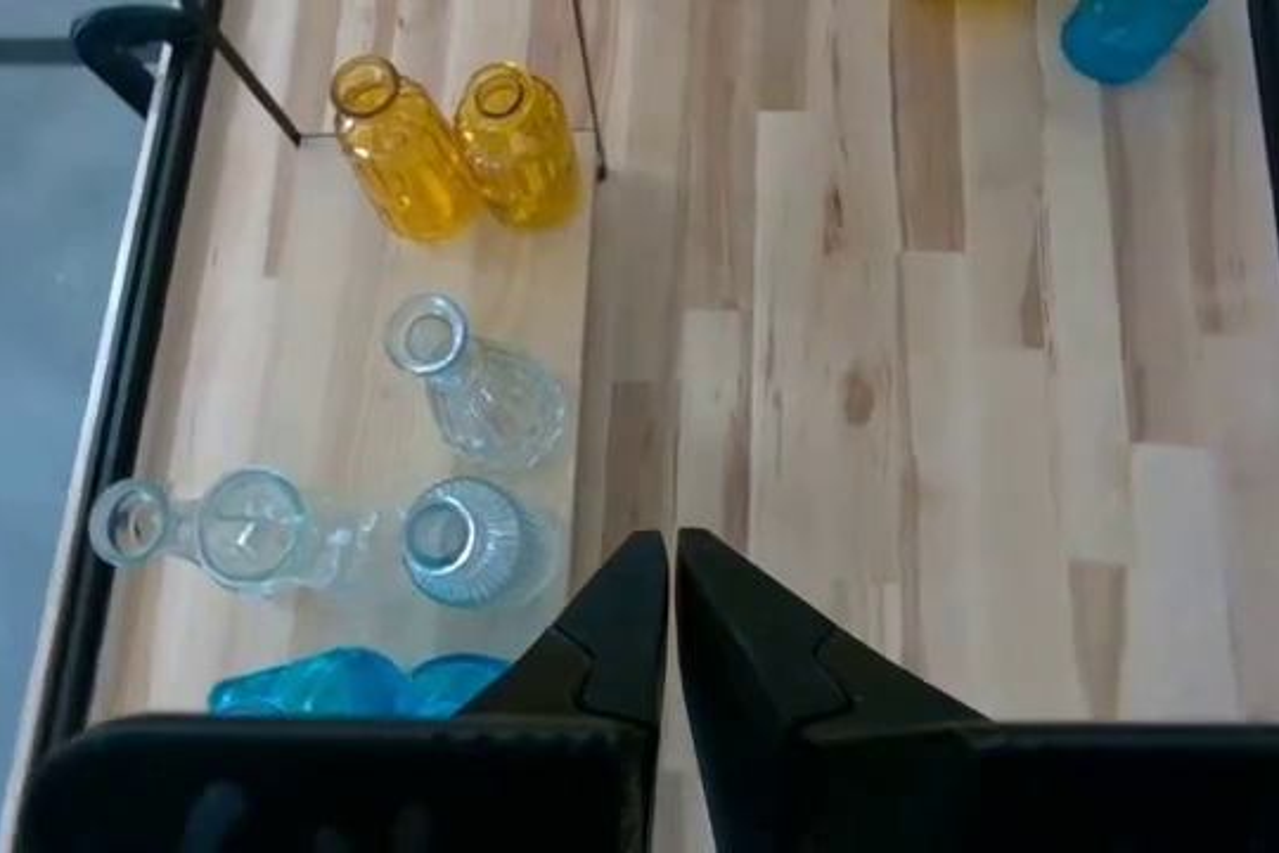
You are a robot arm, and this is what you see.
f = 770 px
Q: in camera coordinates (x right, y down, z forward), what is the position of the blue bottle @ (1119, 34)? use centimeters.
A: 31.7, -24.6, 46.9
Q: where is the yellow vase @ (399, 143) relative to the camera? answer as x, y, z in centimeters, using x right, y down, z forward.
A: -10.6, -14.8, 39.1
